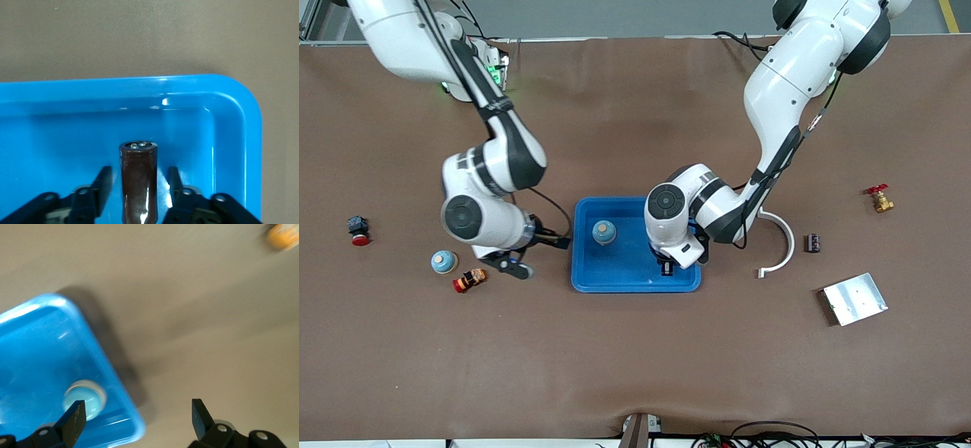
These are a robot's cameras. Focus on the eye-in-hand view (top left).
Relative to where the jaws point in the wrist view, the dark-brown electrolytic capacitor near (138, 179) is 19 mm up.
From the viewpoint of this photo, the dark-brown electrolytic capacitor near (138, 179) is 127 mm away.
